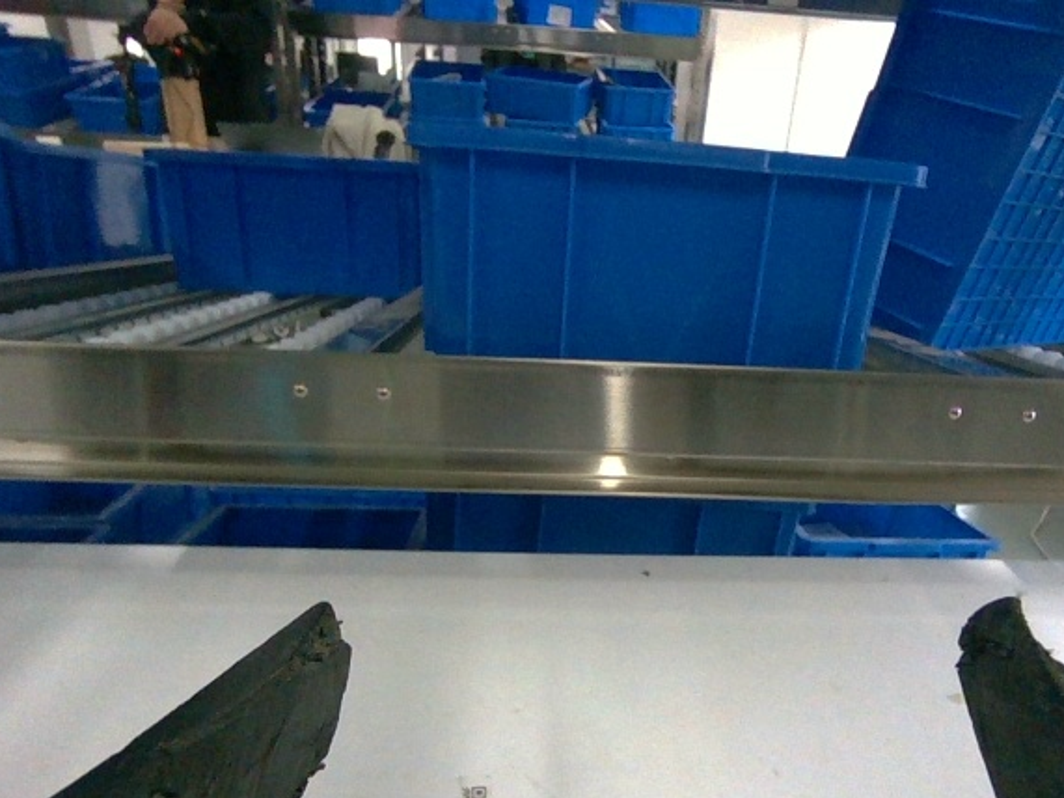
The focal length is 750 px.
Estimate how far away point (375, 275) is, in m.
0.99
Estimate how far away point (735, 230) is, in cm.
51.0
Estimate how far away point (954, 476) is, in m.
0.57
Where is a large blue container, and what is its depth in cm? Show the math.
Pixel: (576, 247)
Edge pixels: (425, 237), (877, 268)
Apparent span = √((877 - 425)² + (268 - 237)²) = 453 px
True span ≈ 31.7 cm
Depth = focal length · true span / apparent span = 750 · 31.7 / 453 = 52.5 cm
